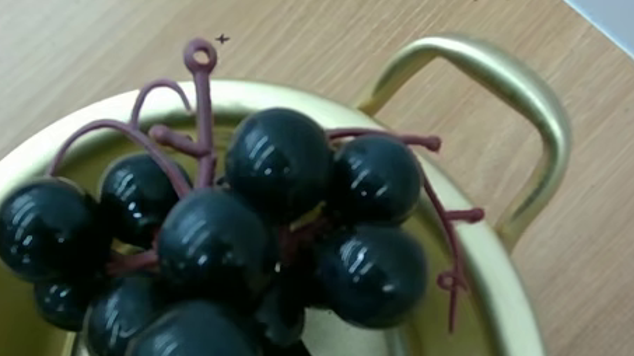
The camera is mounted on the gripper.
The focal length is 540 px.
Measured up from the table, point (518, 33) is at 0 millimeters.
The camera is 206 millimeters above the table.
